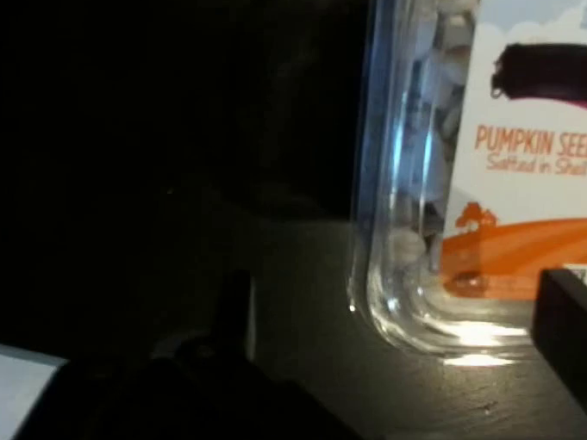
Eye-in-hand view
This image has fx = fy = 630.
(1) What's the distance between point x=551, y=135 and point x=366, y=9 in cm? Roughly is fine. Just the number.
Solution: 8
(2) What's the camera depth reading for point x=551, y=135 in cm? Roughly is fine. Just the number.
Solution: 18
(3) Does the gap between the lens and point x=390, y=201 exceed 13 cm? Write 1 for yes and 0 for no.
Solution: 1
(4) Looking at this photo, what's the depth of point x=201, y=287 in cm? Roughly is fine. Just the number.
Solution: 24
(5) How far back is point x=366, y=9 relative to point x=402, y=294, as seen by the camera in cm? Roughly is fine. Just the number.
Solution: 4
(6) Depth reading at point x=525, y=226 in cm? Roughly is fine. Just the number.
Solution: 19
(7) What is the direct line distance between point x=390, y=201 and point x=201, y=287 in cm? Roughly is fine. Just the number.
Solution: 9
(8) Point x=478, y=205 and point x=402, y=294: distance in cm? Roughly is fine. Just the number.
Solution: 3
